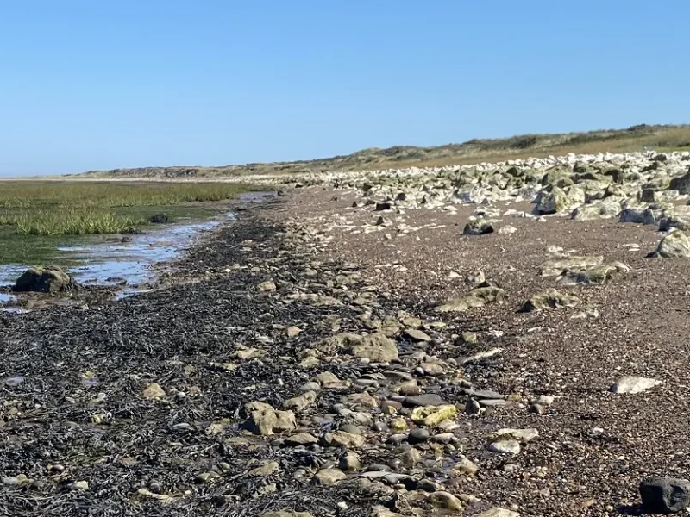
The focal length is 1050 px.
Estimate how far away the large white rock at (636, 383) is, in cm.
657.4
